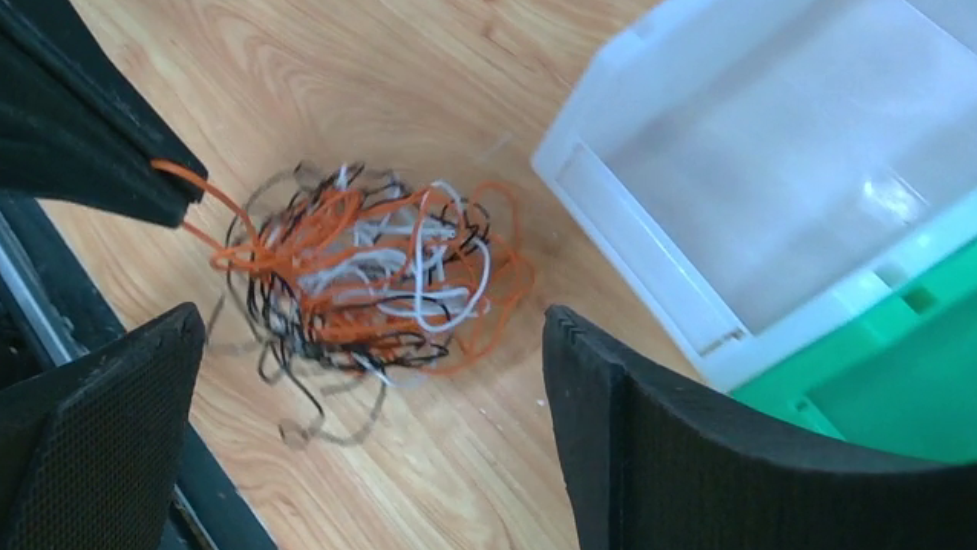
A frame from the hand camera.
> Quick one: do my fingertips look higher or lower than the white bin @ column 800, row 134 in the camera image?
lower
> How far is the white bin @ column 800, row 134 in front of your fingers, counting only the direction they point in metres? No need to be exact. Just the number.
0.13
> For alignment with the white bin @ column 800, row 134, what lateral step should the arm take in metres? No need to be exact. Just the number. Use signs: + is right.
+0.18
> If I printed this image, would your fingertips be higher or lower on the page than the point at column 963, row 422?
higher
